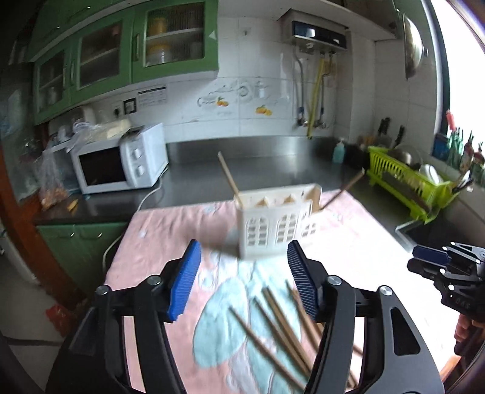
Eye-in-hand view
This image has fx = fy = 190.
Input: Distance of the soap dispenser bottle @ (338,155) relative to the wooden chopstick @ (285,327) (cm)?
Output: About 104.1cm.
